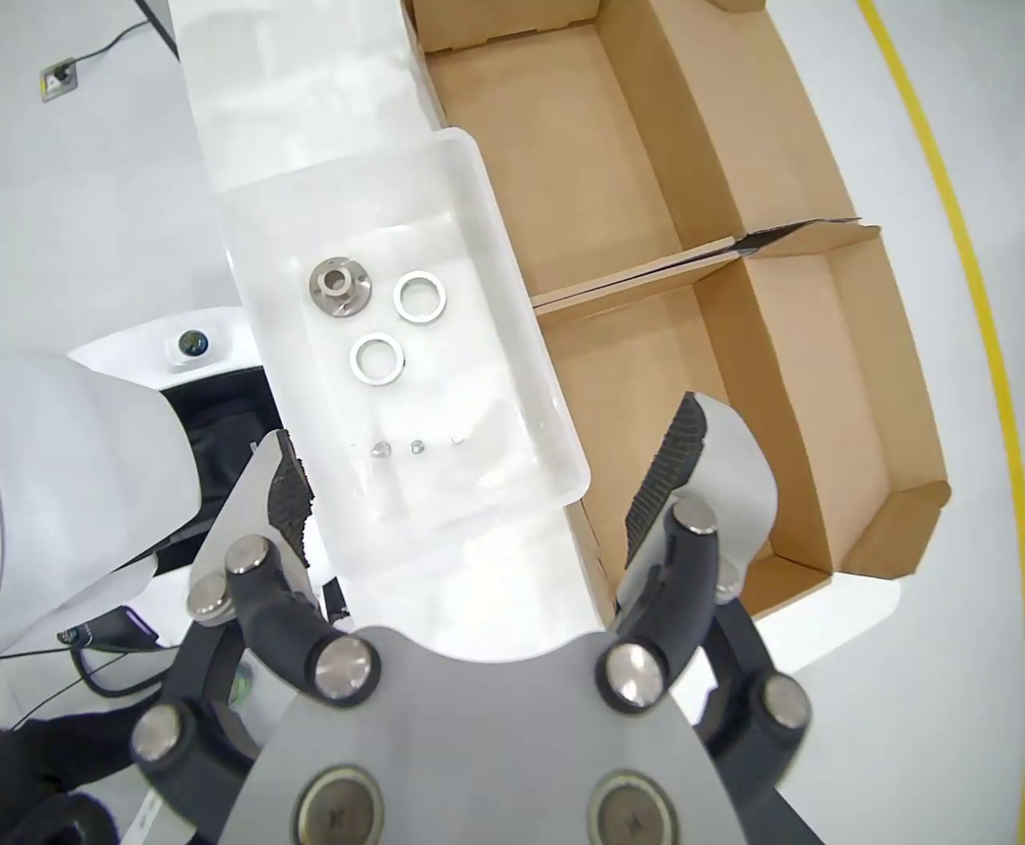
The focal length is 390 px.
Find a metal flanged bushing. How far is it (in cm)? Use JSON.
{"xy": [339, 282], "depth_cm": 35.4}
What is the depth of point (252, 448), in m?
0.71
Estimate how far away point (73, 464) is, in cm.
26.4
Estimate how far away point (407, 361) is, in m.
0.37
